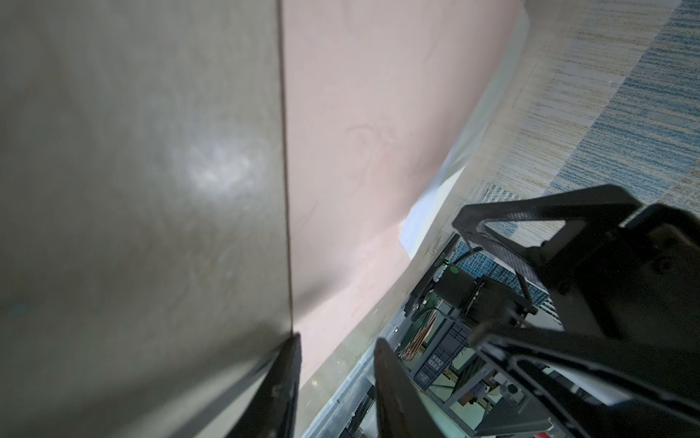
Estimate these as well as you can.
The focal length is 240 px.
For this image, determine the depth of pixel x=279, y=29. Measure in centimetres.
Looks like 3.4 centimetres.

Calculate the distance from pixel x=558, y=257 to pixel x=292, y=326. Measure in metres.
Somewhere around 0.158 metres.

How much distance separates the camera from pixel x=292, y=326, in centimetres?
I'd estimate 8.9 centimetres.

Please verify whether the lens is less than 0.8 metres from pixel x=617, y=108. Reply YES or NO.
YES

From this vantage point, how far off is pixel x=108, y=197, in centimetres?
Somewhere near 3.0 centimetres.

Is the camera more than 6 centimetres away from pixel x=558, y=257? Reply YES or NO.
YES

